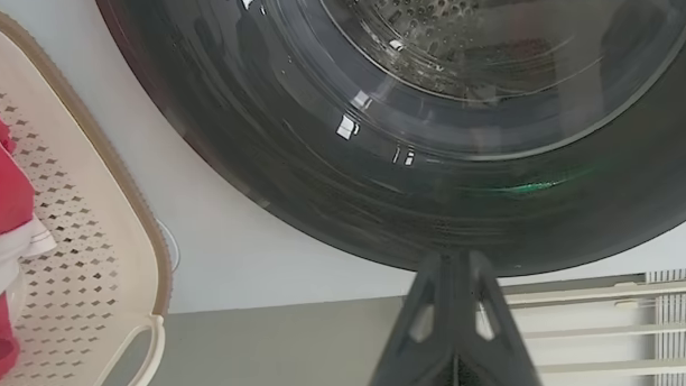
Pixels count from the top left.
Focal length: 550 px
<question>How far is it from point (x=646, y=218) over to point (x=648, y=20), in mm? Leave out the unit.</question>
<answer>143</answer>
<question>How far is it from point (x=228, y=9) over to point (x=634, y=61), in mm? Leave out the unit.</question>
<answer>284</answer>
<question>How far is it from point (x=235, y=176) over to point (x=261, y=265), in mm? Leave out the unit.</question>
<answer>137</answer>
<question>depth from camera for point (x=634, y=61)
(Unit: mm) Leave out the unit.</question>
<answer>351</answer>
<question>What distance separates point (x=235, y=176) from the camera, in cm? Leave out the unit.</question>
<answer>45</answer>
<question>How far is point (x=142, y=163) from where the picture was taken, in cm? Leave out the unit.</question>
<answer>51</answer>
